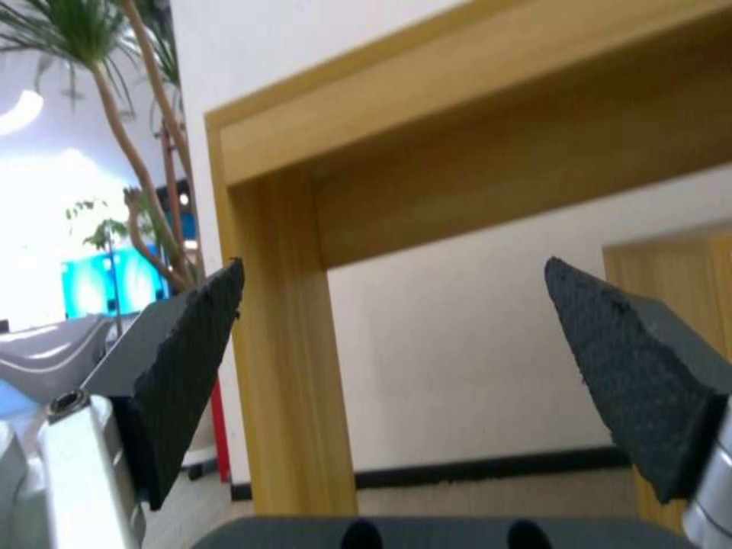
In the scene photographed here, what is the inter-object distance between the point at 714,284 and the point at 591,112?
0.329 metres

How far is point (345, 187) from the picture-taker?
0.845 meters

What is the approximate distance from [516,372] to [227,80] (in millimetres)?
1153

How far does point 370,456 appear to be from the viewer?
1151mm

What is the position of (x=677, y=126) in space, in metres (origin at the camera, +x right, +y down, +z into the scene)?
(0.566, -0.201, 0.665)

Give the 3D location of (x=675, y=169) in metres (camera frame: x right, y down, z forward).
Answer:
(0.599, -0.151, 0.709)

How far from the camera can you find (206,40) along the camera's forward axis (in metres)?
1.264

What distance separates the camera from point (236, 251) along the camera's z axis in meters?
0.577

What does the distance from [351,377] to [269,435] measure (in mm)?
592

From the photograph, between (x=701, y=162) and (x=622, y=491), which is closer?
(x=701, y=162)

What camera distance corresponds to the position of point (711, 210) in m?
0.909

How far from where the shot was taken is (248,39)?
1219mm

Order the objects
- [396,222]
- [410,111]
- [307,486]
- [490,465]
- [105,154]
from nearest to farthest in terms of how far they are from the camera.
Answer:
[410,111]
[307,486]
[396,222]
[490,465]
[105,154]

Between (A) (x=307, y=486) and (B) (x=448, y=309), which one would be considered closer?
(A) (x=307, y=486)

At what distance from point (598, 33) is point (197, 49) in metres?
1.257

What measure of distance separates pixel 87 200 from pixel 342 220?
653.3cm

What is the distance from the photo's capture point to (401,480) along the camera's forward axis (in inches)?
43.57

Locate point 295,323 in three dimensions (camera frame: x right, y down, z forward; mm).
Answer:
(-140, 74, 723)

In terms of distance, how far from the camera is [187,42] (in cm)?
128.6

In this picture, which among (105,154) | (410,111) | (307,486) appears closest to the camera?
(410,111)

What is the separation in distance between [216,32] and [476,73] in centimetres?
109.5

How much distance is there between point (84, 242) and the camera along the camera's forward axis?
572.8cm

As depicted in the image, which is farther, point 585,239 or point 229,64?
point 229,64
